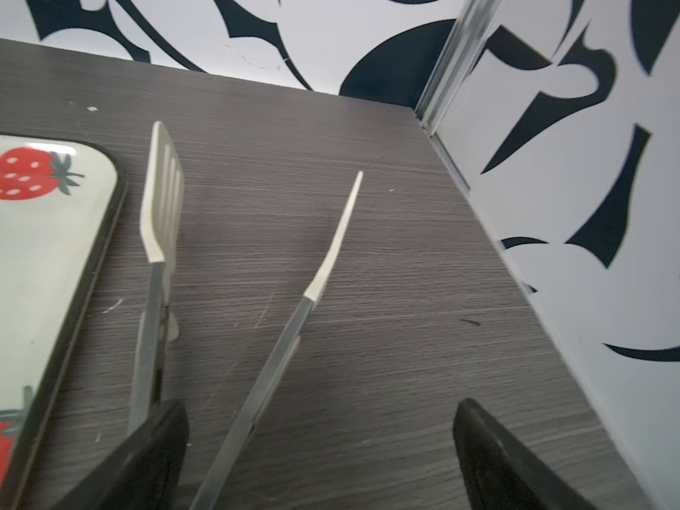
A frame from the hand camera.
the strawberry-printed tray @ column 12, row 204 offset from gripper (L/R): 21.2 cm left
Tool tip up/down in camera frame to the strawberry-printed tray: up
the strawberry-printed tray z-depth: 21.2 cm
